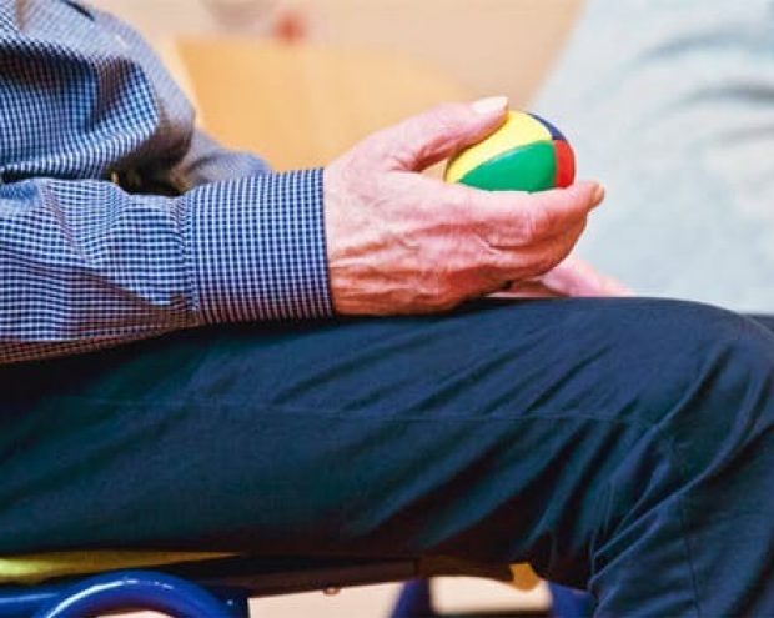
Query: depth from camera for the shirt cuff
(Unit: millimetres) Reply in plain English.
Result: The camera's distance to the shirt cuff comes out to 1136 mm.
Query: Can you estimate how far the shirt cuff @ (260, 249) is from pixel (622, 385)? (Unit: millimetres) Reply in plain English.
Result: As the crow flies, pixel (622, 385) to the shirt cuff @ (260, 249) is 202 mm.
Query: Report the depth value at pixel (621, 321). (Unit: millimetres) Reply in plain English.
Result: The camera's distance to pixel (621, 321) comes out to 1115 mm.
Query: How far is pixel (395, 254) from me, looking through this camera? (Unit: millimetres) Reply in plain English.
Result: From the viewpoint of this photo, pixel (395, 254) is 1132 mm away.
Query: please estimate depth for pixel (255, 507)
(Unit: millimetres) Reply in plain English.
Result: Pixel (255, 507) sits 1145 mm from the camera.
